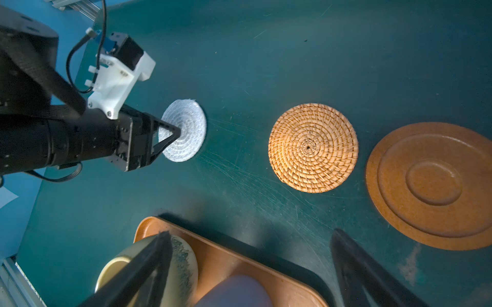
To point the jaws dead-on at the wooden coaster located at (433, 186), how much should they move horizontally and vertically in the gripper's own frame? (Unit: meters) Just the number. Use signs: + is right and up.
[+0.182, -0.024]
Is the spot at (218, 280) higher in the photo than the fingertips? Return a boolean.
false
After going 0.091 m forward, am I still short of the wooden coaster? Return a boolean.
false
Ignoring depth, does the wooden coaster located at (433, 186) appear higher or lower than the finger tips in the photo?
higher
